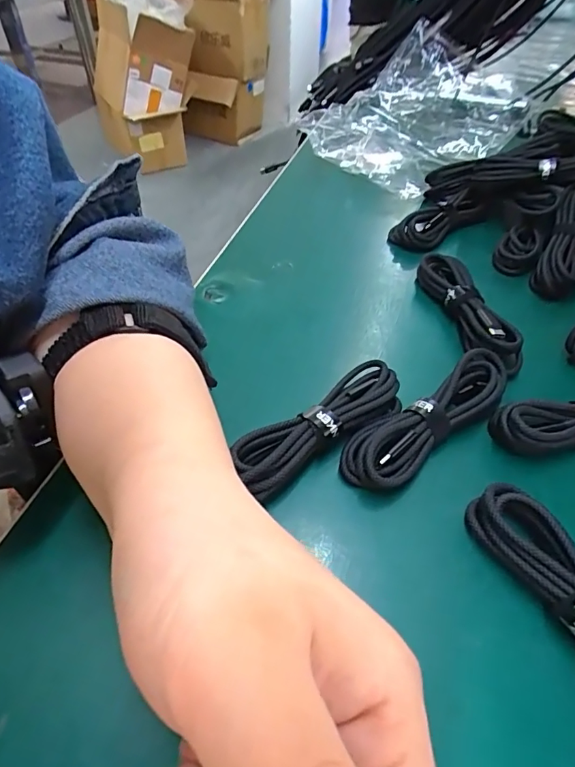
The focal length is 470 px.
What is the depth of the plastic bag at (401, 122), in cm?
53.4
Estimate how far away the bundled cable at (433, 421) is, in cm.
25.8
